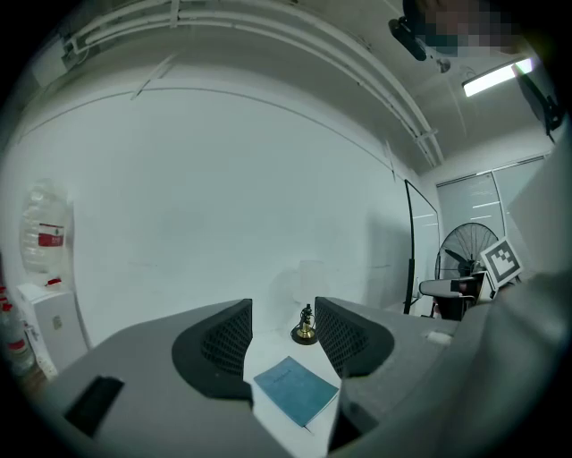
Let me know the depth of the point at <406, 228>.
The point at <406, 228> sits about 132.4 centimeters away.

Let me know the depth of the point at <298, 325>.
The point at <298, 325> sits about 60.2 centimeters away.

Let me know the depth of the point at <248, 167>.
The point at <248, 167> sits about 65.6 centimeters away.

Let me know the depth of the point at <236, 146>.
The point at <236, 146> sits about 63.9 centimeters away.

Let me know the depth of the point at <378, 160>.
The point at <378, 160> sits about 123.1 centimeters away.

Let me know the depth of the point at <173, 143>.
The point at <173, 143> sits about 50.6 centimeters away.

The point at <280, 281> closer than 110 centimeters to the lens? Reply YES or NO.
YES

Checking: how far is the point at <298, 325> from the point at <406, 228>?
About 164.7 centimeters.

